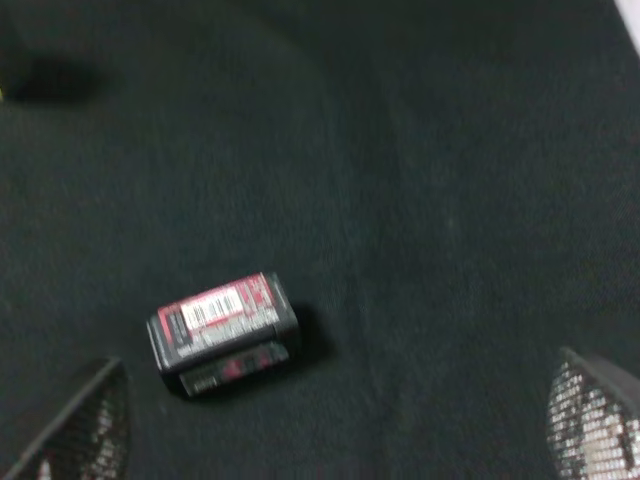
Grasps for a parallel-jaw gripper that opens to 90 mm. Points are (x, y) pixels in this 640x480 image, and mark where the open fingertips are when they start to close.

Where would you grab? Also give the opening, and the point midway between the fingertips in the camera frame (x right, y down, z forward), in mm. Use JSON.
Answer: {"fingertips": [[151, 357], [301, 326]], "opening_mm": 90, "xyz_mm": [-54, 58, 361]}

